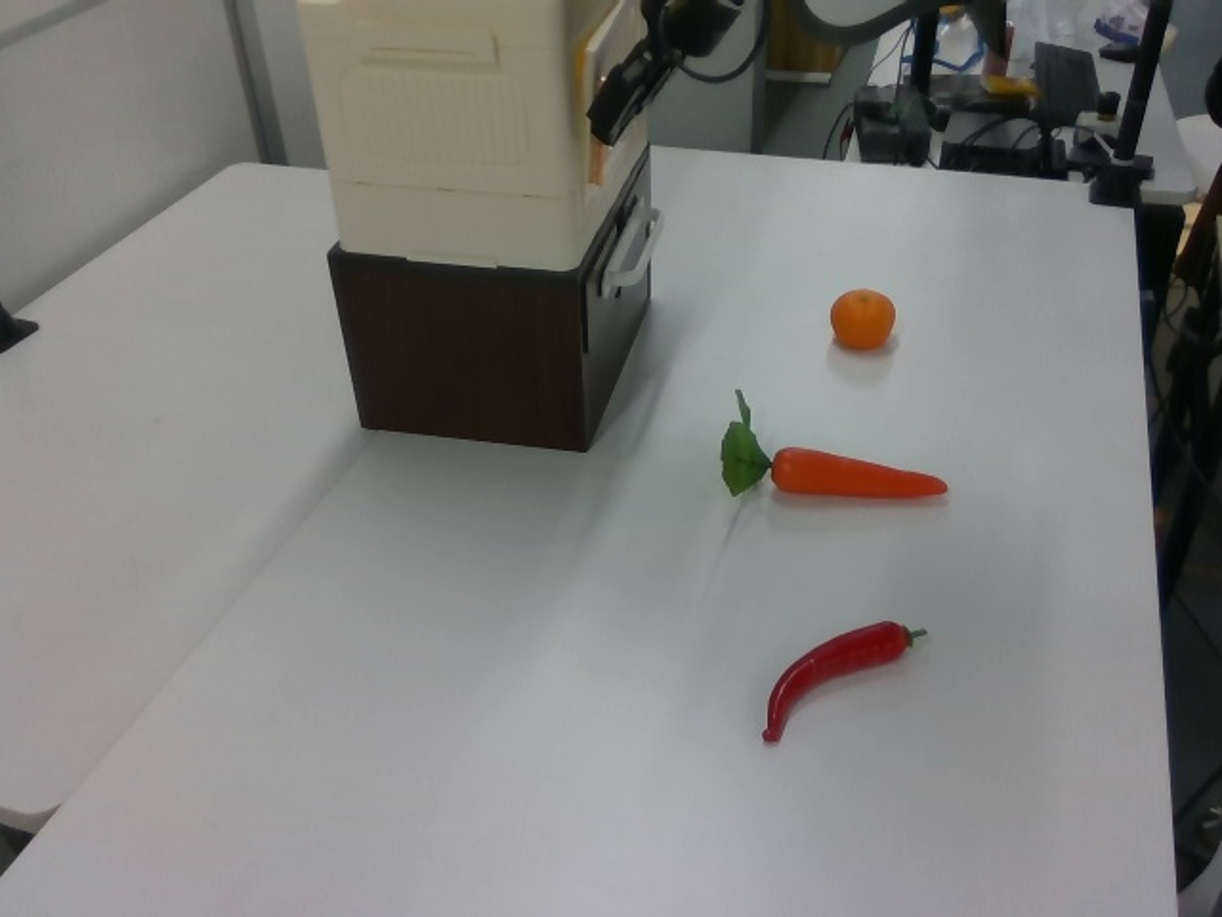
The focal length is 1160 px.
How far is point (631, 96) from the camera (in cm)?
99.3
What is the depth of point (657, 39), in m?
0.977
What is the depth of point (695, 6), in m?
0.951
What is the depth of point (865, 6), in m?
0.820
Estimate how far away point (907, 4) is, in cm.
82.0
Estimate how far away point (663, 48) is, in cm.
98.1
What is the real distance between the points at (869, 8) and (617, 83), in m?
0.243
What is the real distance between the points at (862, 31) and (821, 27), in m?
0.029
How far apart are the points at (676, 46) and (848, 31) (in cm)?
18.5
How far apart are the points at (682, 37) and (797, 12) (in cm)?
14.5
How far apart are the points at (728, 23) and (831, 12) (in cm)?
16.5
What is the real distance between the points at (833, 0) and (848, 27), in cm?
2.4
